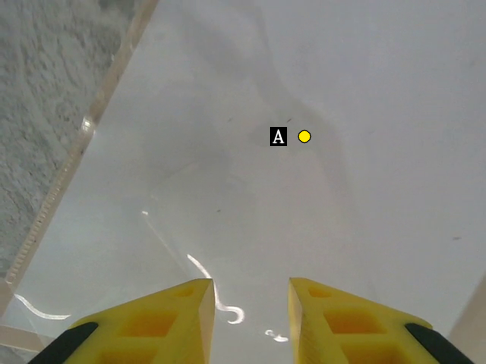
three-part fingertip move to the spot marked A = right by 24 mm, then up by 32 mm, then forward by 63 mm
